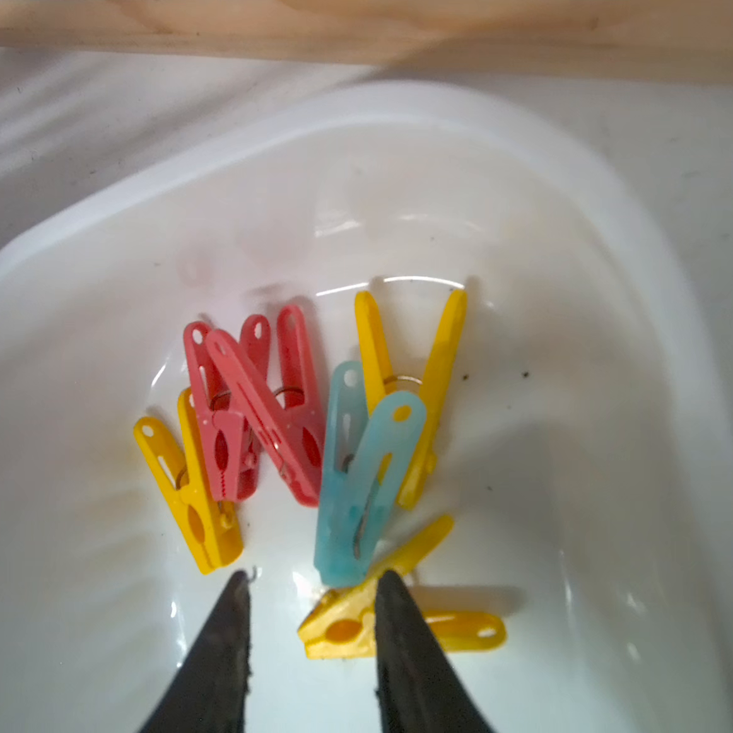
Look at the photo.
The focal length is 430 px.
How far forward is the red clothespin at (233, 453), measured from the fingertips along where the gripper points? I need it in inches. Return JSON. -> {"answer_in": 1.6}
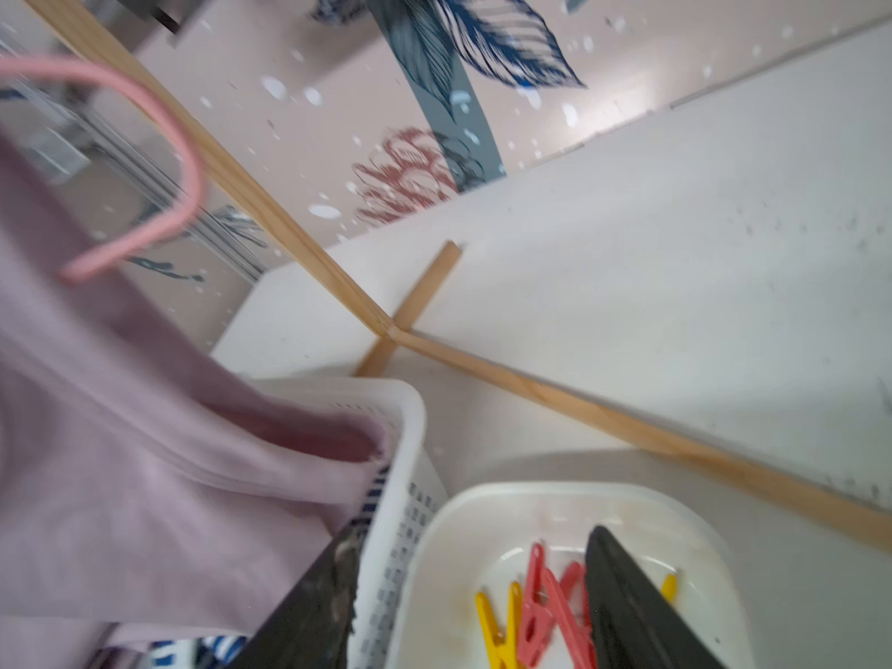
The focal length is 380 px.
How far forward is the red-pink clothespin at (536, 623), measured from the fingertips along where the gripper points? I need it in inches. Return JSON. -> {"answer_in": 2.2}
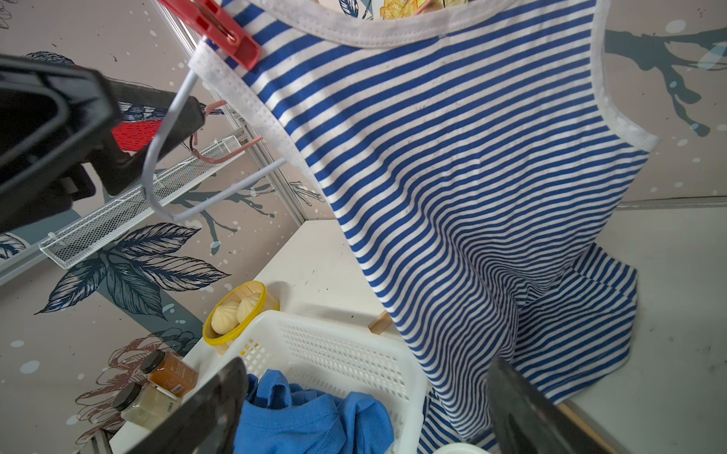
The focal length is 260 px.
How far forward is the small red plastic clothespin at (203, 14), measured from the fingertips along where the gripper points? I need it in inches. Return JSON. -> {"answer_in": 3.2}
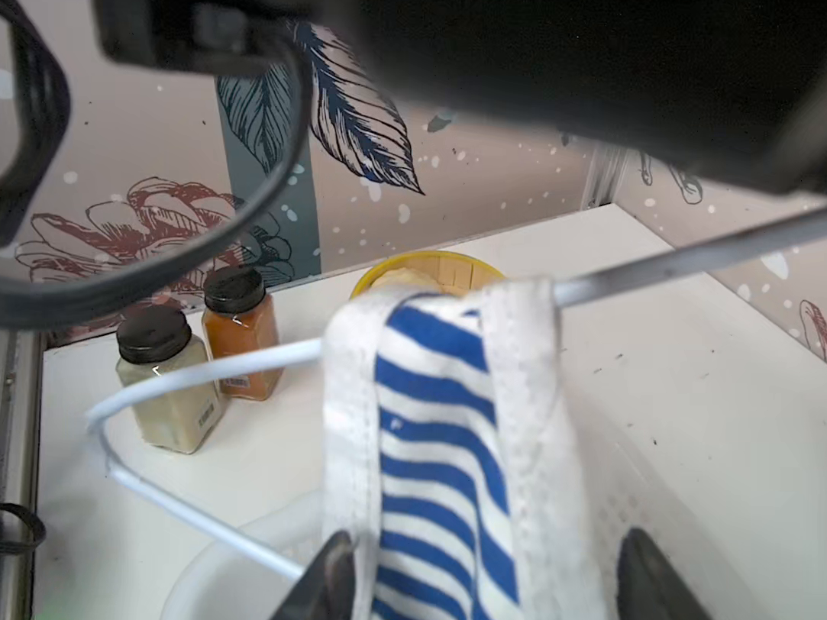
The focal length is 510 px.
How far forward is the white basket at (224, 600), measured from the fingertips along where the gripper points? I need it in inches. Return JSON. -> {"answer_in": 3.3}
